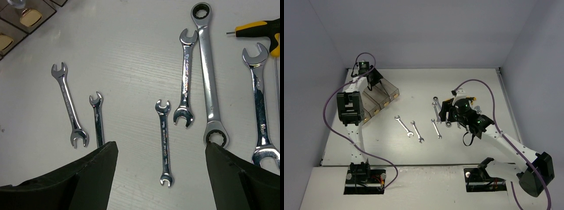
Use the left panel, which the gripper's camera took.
Distance of the small open-end wrench @ <165, 155> from the lens?
30.7 cm
What distance separates the mid-size wrench @ <184, 73> from the camera?
31.1 cm
Please say distance from gripper finger tip until the big wrench @ <260, 109>.
19.1 cm
